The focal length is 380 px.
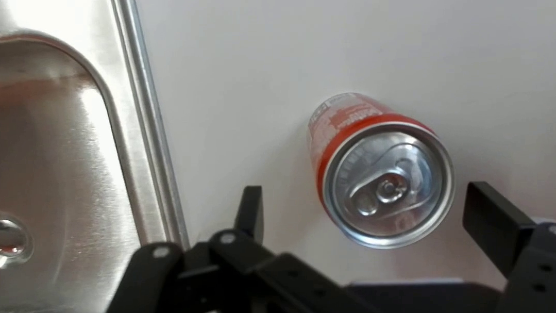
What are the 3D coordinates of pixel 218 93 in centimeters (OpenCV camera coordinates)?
(-3.9, -4.2, 25.1)

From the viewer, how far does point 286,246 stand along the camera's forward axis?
28.0 centimetres

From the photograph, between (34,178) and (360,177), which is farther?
(34,178)

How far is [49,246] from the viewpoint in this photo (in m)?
0.29

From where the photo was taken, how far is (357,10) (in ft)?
0.77

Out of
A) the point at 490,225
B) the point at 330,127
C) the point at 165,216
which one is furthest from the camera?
the point at 165,216

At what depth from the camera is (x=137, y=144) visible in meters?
0.26

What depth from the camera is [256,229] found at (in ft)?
0.43

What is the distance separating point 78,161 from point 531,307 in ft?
0.89

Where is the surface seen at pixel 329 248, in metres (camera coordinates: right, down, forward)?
(0.038, 0.068, 0.278)

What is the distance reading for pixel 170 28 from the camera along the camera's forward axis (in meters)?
0.24

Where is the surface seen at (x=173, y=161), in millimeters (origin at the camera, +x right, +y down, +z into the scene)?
(-72, 3, 265)

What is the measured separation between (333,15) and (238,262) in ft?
0.59

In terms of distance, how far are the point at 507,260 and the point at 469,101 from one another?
14.5 centimetres

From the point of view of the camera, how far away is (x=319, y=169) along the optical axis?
0.16 metres

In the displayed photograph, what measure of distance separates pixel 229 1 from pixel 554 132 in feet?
0.76

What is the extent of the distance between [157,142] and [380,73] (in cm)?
15.5

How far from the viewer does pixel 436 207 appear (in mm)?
155

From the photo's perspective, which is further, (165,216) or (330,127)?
(165,216)

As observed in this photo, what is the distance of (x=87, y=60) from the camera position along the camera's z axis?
0.807ft

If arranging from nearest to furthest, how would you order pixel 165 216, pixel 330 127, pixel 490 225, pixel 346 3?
pixel 490 225, pixel 330 127, pixel 346 3, pixel 165 216

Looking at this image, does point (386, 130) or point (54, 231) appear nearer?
point (386, 130)

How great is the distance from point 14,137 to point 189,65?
0.434 feet
